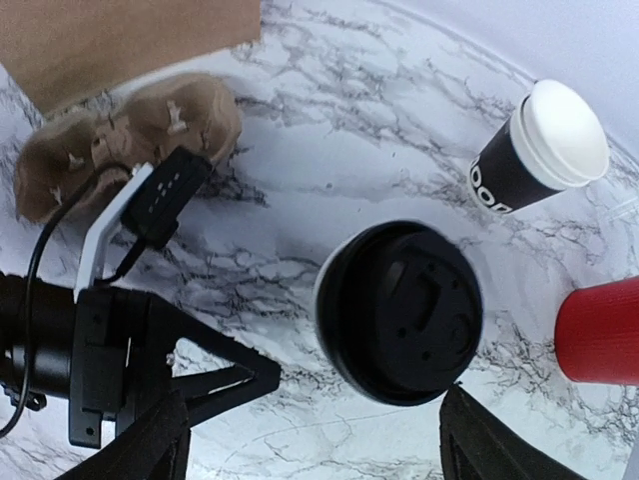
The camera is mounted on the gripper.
Report the cup located at (x=549, y=150)'s offset above or below the gripper's aim line in the gripper's own frame. (in cm) Positive means up. Answer: +5.7
What's the spacing between the jaw tips and the lid located at (x=400, y=299) (cm)? Answer: 6.4
In the left-right direction, how far is the cup located at (x=549, y=150) from the fingers (cm)? Count right as positive. Answer: +16.3
By how much should the gripper move forward to bring its tips level with the cup located at (x=549, y=150) (cm)? Answer: 13.6
